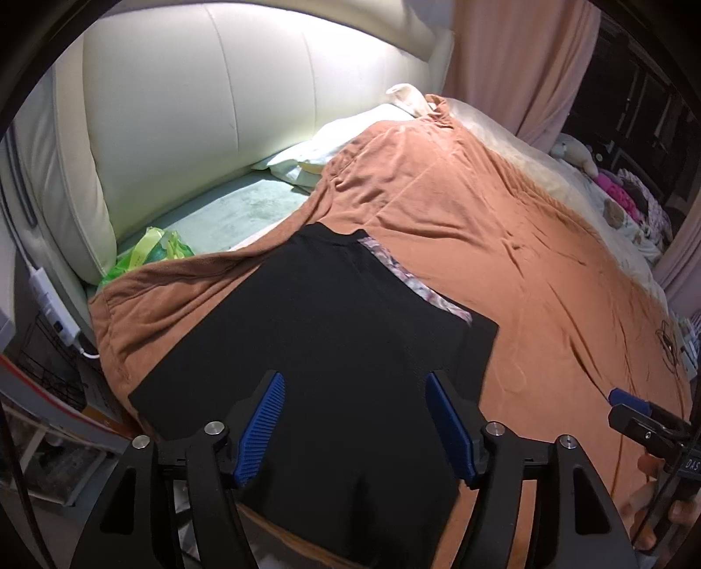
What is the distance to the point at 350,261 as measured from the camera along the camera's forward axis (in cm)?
31.7

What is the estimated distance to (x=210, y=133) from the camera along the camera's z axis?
1.018 feet

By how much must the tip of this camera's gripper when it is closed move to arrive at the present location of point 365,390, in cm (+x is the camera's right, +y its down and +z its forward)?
(1.2, 3.9, 8.6)

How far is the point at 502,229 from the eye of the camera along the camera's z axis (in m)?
0.54

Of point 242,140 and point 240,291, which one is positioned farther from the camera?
point 242,140

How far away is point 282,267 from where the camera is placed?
0.956 ft

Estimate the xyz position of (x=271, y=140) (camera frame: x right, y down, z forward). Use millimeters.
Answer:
(-151, -306, 428)

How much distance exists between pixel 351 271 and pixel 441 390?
22.5 centimetres

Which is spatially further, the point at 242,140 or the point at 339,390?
the point at 242,140

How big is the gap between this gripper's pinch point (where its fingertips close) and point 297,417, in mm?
90

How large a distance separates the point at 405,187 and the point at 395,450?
16.28 inches

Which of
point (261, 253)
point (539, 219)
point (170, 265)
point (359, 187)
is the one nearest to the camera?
point (170, 265)

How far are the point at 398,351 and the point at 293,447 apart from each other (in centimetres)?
13.0

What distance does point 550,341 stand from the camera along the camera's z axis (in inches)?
13.46

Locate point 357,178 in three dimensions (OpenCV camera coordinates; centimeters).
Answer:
(1.1, -21.2, 43.0)

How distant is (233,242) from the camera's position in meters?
0.36

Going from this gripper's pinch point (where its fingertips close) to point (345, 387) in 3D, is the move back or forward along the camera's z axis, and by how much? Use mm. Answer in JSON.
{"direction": "forward", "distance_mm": 84}

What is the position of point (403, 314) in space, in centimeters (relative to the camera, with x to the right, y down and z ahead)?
(5.5, 1.4, 28.2)

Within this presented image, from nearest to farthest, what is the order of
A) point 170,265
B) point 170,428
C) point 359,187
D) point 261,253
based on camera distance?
1. point 170,428
2. point 170,265
3. point 261,253
4. point 359,187

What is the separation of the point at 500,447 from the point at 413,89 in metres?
0.89

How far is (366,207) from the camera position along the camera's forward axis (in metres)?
0.43

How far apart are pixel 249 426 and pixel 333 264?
0.816ft

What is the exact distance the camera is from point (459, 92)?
1026mm

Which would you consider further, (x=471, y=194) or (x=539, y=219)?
(x=539, y=219)

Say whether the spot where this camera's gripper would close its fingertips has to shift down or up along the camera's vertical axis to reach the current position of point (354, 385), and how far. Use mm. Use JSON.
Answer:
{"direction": "down", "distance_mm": 35}

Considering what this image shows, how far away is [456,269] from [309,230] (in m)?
0.23

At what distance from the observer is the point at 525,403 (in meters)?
0.26
